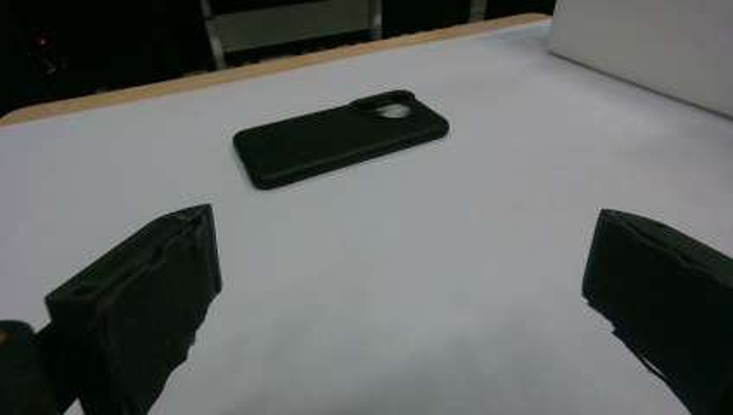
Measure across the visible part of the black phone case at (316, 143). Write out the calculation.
Actual size ≈ 16.0 cm
Edge pixels: (244, 163), (433, 112)
Size in pixels = √((433 - 244)² + (163 - 112)²) = 196 px
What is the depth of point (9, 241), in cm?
22.3
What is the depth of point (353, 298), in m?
0.191
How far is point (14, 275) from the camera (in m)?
0.204
